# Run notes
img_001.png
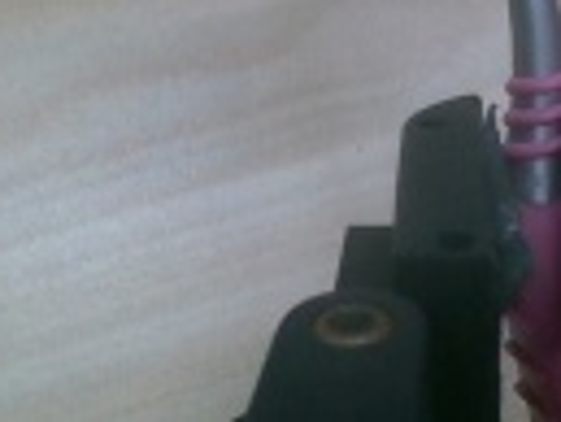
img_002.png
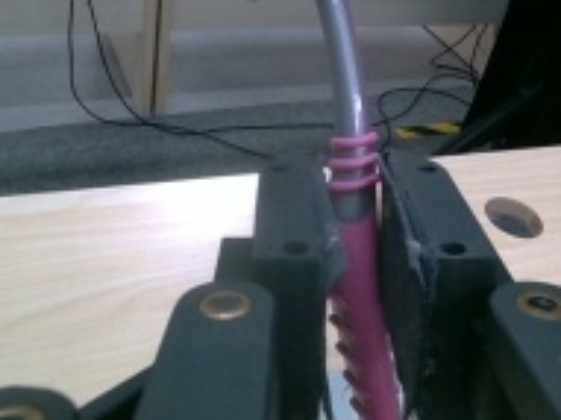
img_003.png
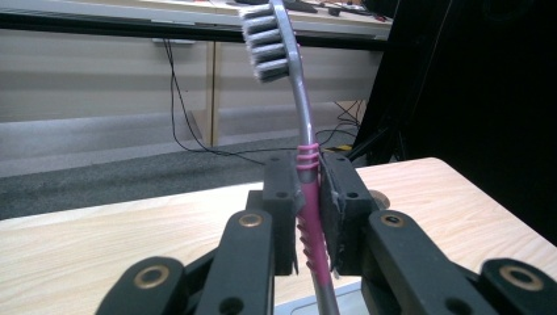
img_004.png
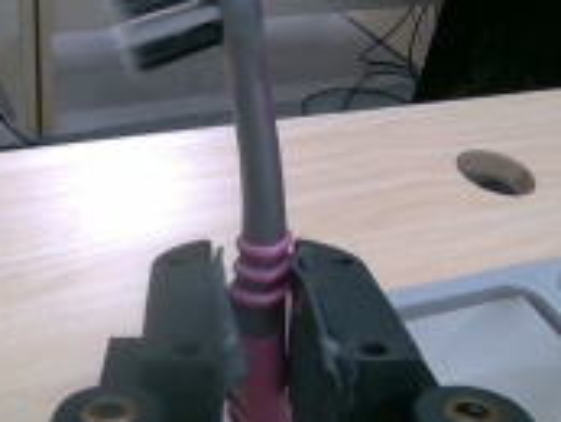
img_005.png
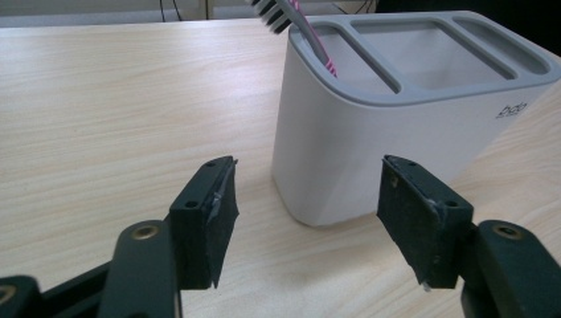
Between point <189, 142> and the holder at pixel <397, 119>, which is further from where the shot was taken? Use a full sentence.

Of the holder at pixel <397, 119> and point <189, 142>, the one sitting further away is point <189, 142>.

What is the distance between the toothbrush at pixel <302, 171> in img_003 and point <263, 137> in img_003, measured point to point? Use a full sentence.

A string stretched from the toothbrush at pixel <302, 171> in img_003 to point <263, 137> in img_003 would measure 174.0 centimeters.

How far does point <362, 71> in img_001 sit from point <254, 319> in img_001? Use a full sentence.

The direct distance between point <254, 319> in img_001 and point <362, 71> in img_001 works out to 4.8 centimeters.

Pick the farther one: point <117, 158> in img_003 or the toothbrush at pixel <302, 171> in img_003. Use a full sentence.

Of point <117, 158> in img_003 and the toothbrush at pixel <302, 171> in img_003, the one farther from the camera is point <117, 158> in img_003.

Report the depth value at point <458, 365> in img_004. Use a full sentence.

The distance from the camera to point <458, 365> in img_004 is 20.3 centimeters.

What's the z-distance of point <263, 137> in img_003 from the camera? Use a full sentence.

In camera coordinates, point <263, 137> in img_003 has a depth of 182.8 centimeters.

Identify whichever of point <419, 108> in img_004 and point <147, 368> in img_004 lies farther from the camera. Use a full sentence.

Between point <419, 108> in img_004 and point <147, 368> in img_004, the object deeper in the scene is point <419, 108> in img_004.

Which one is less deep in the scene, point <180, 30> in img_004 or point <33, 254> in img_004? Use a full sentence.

Measured from the camera, the closer of point <180, 30> in img_004 and point <33, 254> in img_004 is point <180, 30> in img_004.

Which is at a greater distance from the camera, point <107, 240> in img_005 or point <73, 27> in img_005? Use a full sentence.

Comparing how far point <107, 240> in img_005 and point <73, 27> in img_005 are from the camera, the farther is point <73, 27> in img_005.

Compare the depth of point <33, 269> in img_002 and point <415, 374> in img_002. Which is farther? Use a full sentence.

Between point <33, 269> in img_002 and point <415, 374> in img_002, the more distant from the lens is point <33, 269> in img_002.

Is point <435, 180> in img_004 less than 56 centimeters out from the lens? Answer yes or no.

yes

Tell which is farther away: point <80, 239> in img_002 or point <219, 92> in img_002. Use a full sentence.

Comparing point <80, 239> in img_002 with point <219, 92> in img_002, the object at greater depth is point <219, 92> in img_002.

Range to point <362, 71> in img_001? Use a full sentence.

Measured from the camera, point <362, 71> in img_001 is 16.9 centimeters away.

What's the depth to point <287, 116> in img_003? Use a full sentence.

Point <287, 116> in img_003 has a depth from the camera of 197.3 centimeters.

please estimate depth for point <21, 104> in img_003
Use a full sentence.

In camera coordinates, point <21, 104> in img_003 has a depth of 111.4 centimeters.

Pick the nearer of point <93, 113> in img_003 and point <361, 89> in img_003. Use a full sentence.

In the comparison between point <93, 113> in img_003 and point <361, 89> in img_003, the closer to the camera is point <93, 113> in img_003.

